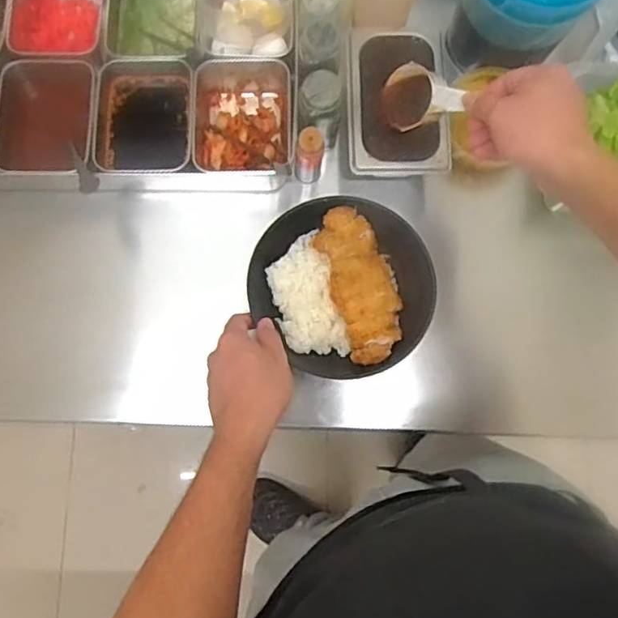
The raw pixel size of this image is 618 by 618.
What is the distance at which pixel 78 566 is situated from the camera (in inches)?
52.37

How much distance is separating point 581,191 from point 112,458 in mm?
1202

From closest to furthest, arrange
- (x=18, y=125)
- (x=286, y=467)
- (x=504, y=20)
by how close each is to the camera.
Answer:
(x=504, y=20)
(x=18, y=125)
(x=286, y=467)

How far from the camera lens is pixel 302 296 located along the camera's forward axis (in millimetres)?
607

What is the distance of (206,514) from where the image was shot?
0.411 metres

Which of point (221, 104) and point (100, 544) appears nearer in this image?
point (221, 104)

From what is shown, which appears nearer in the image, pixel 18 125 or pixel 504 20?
pixel 504 20

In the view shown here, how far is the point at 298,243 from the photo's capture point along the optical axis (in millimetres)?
622

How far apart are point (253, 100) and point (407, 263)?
0.897ft

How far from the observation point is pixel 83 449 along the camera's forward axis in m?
1.350

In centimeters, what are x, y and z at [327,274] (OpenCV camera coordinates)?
(1.9, -3.5, 61.9)

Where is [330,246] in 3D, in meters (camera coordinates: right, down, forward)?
(0.022, -0.063, 0.604)

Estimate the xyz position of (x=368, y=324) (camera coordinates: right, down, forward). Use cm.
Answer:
(5.8, 1.5, 59.0)

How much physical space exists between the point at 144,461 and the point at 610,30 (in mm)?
1202

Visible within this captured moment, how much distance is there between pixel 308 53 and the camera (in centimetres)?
61.2

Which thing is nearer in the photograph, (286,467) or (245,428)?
(245,428)

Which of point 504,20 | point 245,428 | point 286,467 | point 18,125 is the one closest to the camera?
point 245,428

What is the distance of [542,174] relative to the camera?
45.9cm

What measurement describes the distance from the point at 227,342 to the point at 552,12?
1.452ft

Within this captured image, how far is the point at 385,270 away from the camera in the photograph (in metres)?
0.616

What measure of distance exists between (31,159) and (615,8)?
2.078ft

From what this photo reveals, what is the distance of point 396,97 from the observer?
1.925 ft

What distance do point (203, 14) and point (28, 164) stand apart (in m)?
0.260
